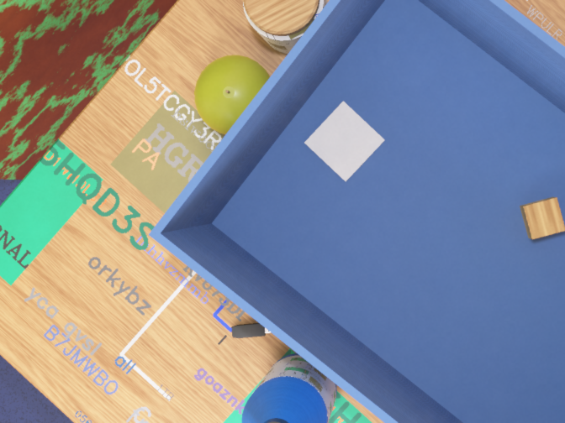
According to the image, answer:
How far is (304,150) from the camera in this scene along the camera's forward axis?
101.0 cm

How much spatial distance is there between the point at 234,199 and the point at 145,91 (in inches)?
5.37

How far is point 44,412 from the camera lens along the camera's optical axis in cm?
177.4

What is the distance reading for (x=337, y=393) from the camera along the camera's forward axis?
101.5 cm

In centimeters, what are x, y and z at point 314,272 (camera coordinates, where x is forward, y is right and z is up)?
(101.2, 3.0, -5.8)

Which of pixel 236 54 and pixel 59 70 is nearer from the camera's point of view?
pixel 236 54

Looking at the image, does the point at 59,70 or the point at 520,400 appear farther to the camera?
the point at 59,70

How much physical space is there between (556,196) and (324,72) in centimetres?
24.5

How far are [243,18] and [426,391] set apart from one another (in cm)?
39.6

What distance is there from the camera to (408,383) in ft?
3.212

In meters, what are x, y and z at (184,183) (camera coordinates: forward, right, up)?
(1.027, -0.094, 0.027)

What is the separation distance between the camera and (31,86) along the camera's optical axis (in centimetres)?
143.5

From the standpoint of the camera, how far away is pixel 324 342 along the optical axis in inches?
34.28

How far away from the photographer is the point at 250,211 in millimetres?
1017

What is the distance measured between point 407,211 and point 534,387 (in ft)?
0.667

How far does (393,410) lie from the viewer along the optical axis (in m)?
0.818
